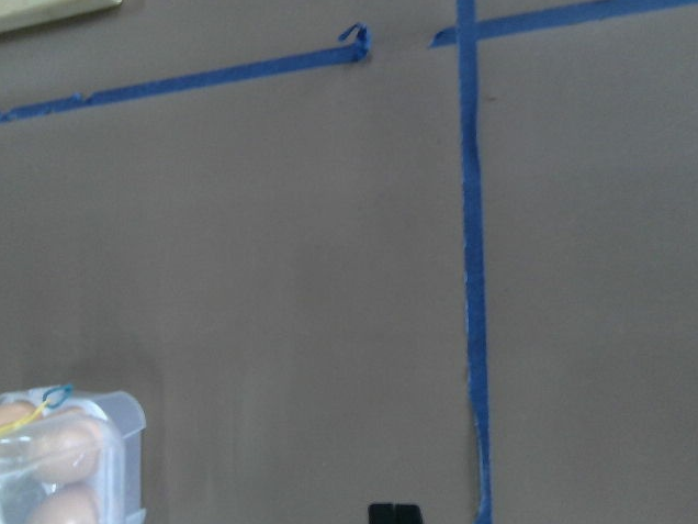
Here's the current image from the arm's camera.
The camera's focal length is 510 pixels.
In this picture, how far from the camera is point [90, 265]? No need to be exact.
35 centimetres
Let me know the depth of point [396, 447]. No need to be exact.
28 centimetres
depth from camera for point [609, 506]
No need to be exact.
24 centimetres
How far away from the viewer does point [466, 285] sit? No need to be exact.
27 centimetres
